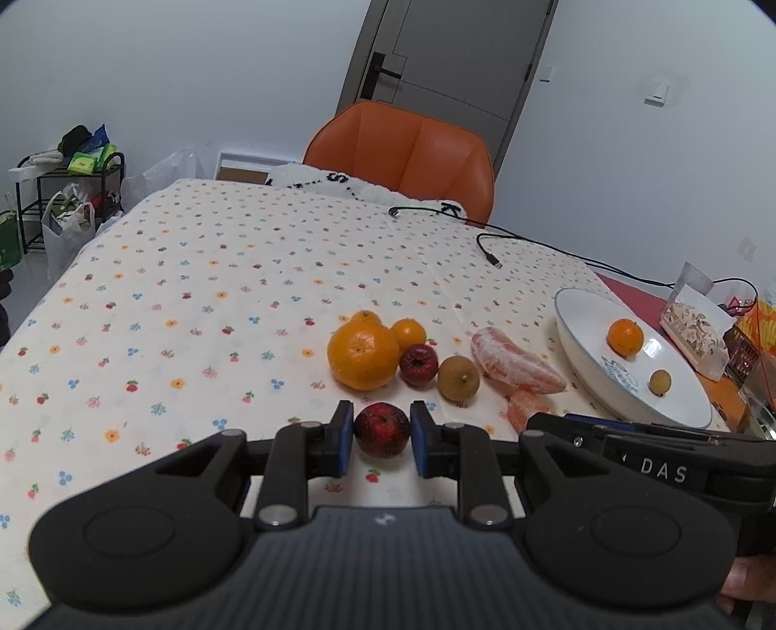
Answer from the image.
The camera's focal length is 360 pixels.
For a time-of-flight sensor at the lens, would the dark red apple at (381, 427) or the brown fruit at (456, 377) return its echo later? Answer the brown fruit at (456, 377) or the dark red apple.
The brown fruit.
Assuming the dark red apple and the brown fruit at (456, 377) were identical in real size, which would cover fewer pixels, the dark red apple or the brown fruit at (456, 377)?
The brown fruit.
